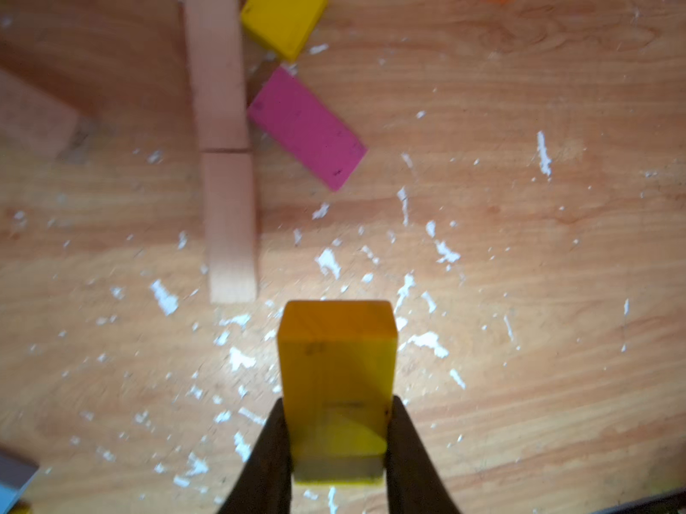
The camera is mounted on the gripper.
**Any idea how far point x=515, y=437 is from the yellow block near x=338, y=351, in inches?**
9.6in

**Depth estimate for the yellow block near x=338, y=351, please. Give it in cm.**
7.1cm

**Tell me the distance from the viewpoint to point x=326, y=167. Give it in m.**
0.154m

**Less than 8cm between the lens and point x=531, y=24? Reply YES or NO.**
NO

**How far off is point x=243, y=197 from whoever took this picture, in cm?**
15.1cm

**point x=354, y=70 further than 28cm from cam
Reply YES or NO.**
NO

